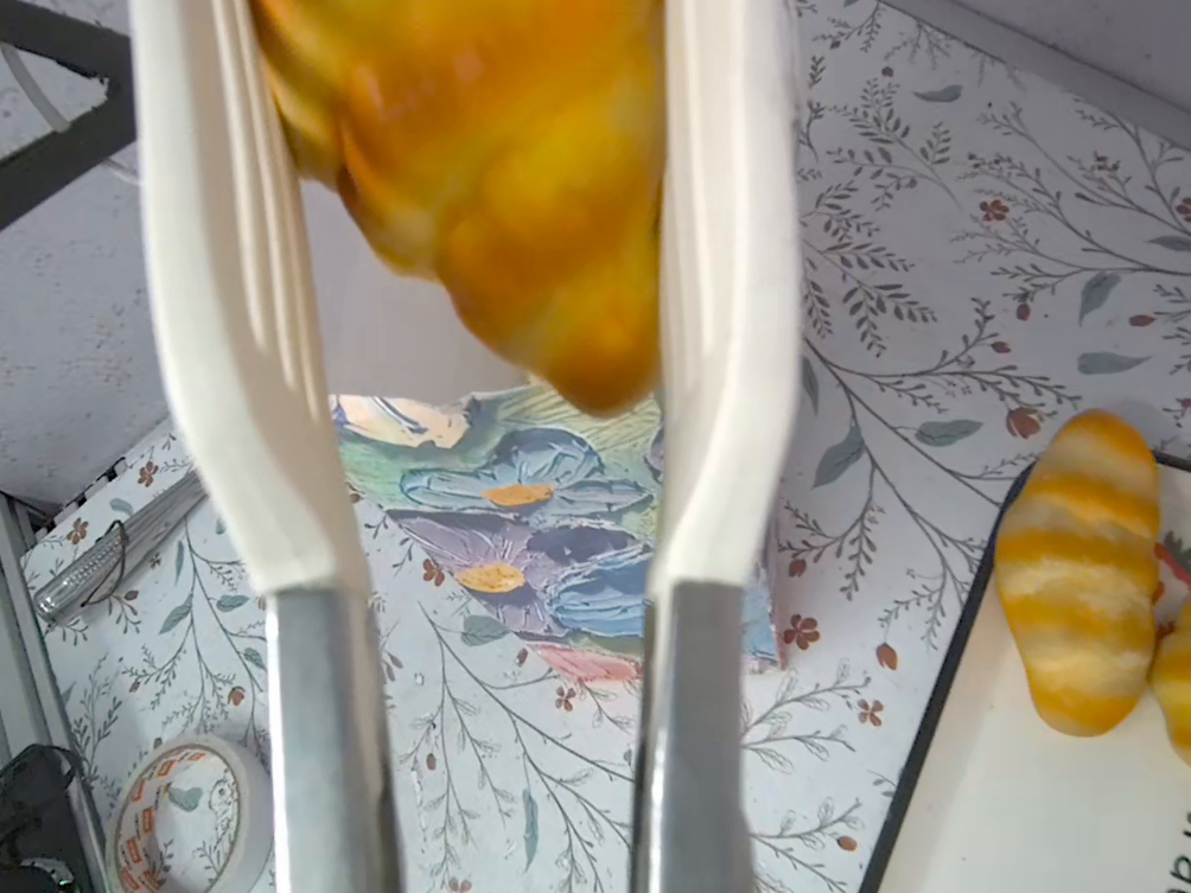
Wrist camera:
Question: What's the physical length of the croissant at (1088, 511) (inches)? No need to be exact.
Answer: It's 5 inches long.

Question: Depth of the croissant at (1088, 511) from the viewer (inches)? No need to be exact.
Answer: Depth: 13 inches.

